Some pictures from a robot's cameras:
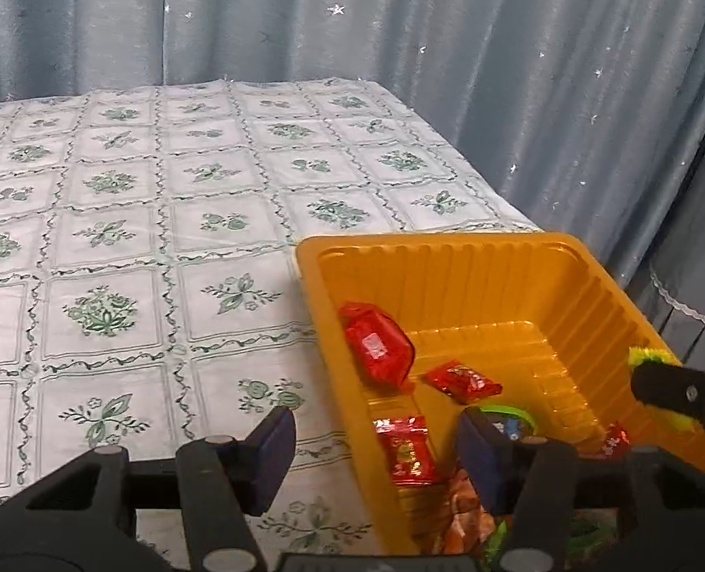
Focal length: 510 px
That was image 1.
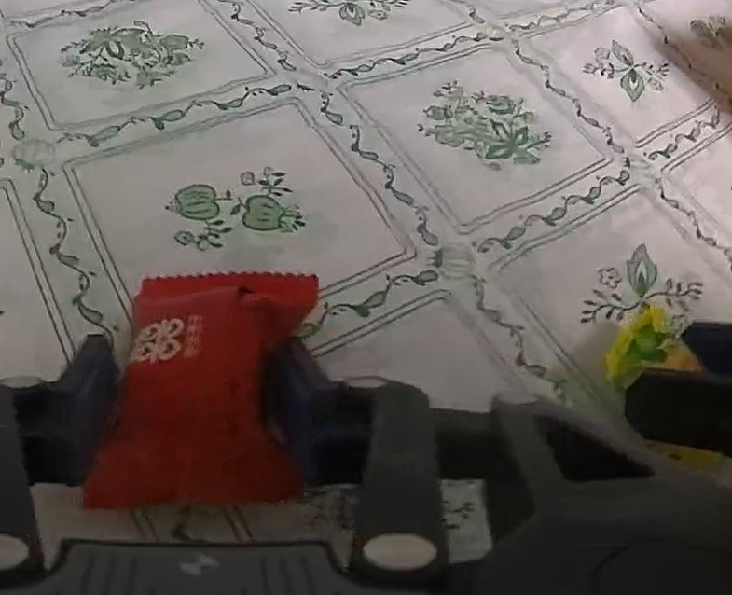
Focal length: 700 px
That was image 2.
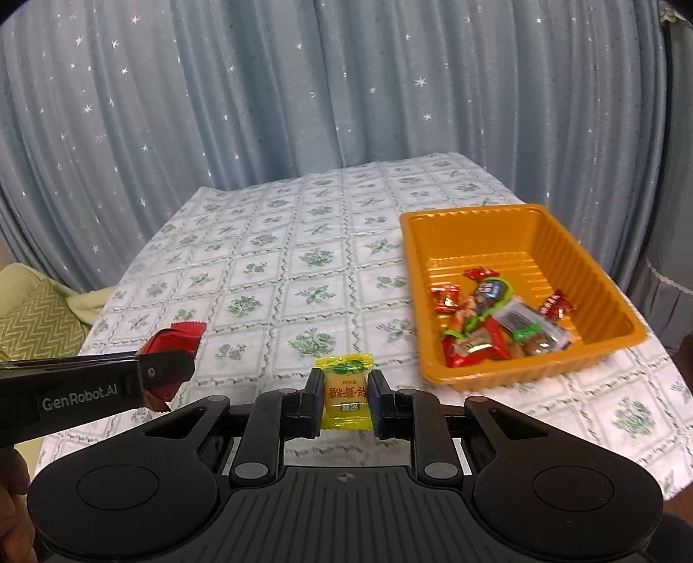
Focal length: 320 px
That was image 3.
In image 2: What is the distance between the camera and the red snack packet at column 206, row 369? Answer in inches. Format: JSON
{"estimate_in": 5.4}
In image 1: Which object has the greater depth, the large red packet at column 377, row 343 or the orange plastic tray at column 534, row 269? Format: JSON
{"estimate": "orange plastic tray"}
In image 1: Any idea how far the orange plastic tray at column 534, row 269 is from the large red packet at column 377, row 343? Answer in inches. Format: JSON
{"estimate_in": 5.7}
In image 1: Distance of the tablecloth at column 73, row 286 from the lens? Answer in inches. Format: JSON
{"estimate_in": 12.8}
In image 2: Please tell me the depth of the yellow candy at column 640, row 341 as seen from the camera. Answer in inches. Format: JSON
{"estimate_in": 7.1}
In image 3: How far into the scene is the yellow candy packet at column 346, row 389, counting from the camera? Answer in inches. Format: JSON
{"estimate_in": 5.3}
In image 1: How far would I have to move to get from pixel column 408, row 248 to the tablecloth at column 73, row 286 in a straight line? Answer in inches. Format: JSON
{"estimate_in": 9.3}
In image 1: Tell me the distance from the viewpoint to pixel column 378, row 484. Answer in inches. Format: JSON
{"estimate_in": 7.5}
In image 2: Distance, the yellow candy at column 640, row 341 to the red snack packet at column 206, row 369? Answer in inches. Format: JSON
{"estimate_in": 4.5}
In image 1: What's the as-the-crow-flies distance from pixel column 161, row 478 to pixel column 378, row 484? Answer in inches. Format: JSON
{"estimate_in": 4.6}
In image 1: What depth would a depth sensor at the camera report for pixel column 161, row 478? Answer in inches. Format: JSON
{"estimate_in": 3.6}
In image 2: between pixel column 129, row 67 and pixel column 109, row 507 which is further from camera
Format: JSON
{"estimate": "pixel column 129, row 67"}
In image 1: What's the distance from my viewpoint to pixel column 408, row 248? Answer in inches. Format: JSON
{"estimate_in": 12.5}
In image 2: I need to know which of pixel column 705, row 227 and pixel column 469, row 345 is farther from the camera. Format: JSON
{"estimate": "pixel column 705, row 227"}
